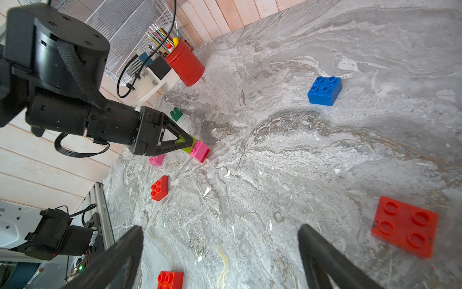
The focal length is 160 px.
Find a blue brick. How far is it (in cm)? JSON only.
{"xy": [324, 90], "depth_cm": 22.7}
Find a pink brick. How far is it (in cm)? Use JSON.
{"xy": [156, 160], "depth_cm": 43.5}
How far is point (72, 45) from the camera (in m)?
0.156
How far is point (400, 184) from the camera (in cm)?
15.4
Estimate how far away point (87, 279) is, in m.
0.060
